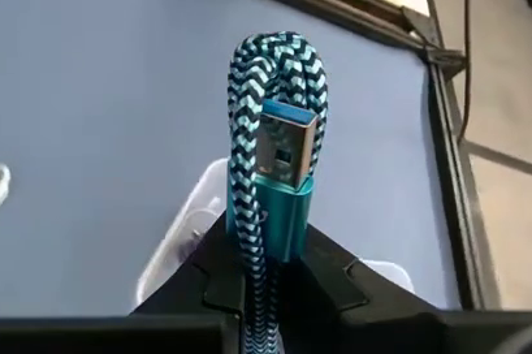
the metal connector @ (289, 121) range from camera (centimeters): 7.3
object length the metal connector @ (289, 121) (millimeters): 13
